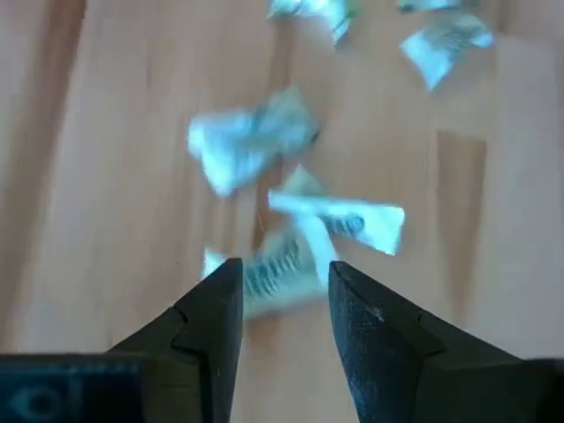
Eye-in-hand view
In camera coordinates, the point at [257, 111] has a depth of 0.18 meters.
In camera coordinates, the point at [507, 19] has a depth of 0.24 meters.
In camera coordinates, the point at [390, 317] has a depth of 0.07 meters.
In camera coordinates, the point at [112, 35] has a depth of 0.17 meters.
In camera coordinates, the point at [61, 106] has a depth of 0.16 meters.
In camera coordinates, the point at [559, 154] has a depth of 0.23 meters.
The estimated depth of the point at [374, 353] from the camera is 0.08 meters.
